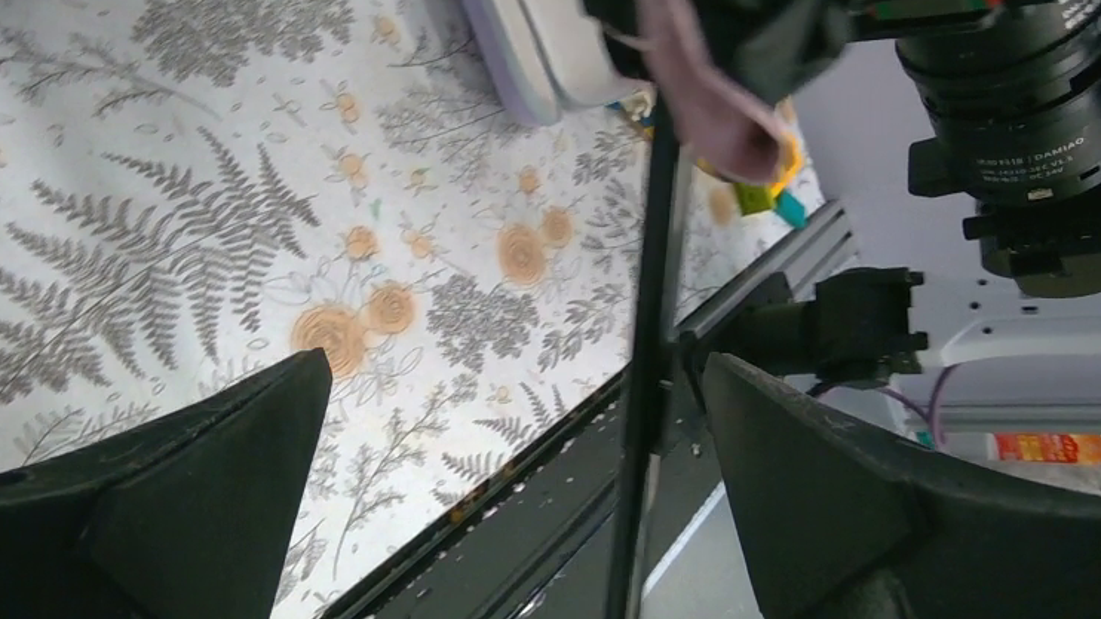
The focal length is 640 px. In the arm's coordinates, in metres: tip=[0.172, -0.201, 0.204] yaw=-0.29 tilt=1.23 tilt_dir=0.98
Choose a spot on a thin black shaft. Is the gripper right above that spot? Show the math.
Thin black shaft: pixel (647, 385)
Spot straight below the gripper: (237, 402)
Offset right in the image ≈ 0.017 m
Offset up in the image ≈ -0.005 m (measured in the arm's xy plane; from this camera angle, the point appears above the landing spot)
Image right, in the arm's axes = (cos(yaw), sin(yaw)) = (cos(-0.29), sin(-0.29)) = (0.958, -0.286)
Image up, in the arm's axes = (-sin(yaw), cos(yaw)) = (0.286, 0.958)
Move = offset right × image right + offset up × image up = 0.017 × (0.958, -0.286) + (-0.005) × (0.286, 0.958) = (0.015, -0.010) m
Goal = tip + move = (0.172, -0.201) + (0.015, -0.010) = (0.187, -0.211) m
Distance to move = √(0.015² + (-0.010)²) = 0.018 m
Lined up (within 0.02 m)? 0.018 < 0.02, so yes
